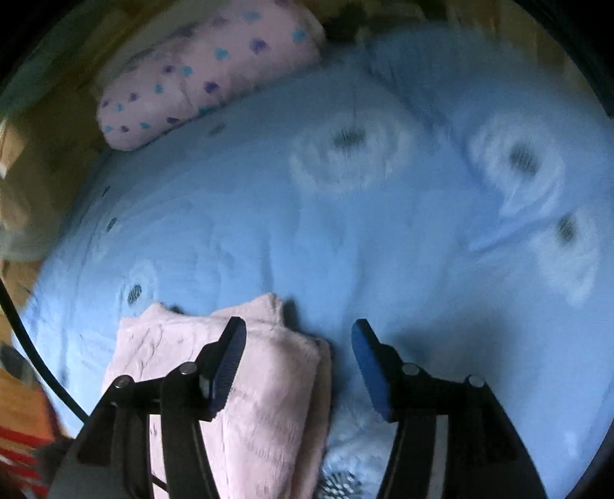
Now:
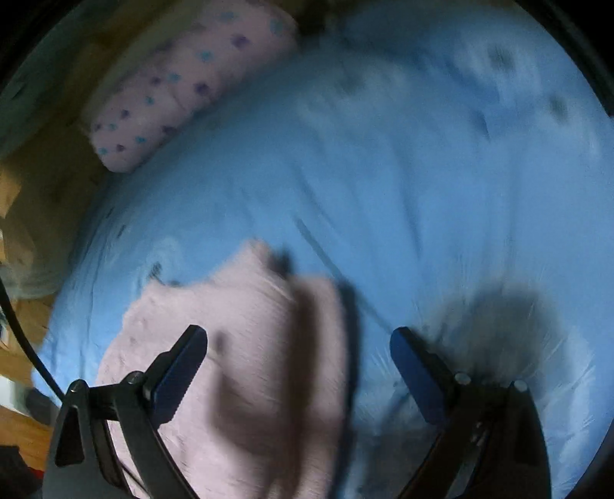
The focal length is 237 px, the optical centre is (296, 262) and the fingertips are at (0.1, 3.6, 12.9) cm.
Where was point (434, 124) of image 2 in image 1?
[415, 222]
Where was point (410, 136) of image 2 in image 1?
[384, 225]
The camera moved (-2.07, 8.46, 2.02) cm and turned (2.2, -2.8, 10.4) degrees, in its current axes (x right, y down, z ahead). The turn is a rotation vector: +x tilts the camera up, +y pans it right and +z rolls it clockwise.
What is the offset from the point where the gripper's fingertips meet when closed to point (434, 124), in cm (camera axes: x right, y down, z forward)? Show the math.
Match in image 1: (415, 222)
Lens distortion: too large to triangulate
Depth by eye ≈ 17.1 cm
Right of the camera ≈ 13.3 cm
Down from the camera ≈ -13.2 cm
From the fingertips = (right, down, depth) − fingertips = (13.3, -13.2, 17.1) − (0.1, 3.6, 12.9) = (13.2, -16.8, 4.2) cm
Is that point where the fingertips would close? no
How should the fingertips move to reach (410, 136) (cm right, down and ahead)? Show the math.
Match in image 1: (384, 225)
Lens distortion: too large to triangulate
Depth by eye ≈ 18.0 cm
Right of the camera ≈ 10.5 cm
Down from the camera ≈ -11.7 cm
From the fingertips = (right, down, depth) − fingertips = (10.5, -11.7, 18.0) − (0.1, 3.6, 12.9) = (10.4, -15.3, 5.1) cm
Is that point where the fingertips would close? no
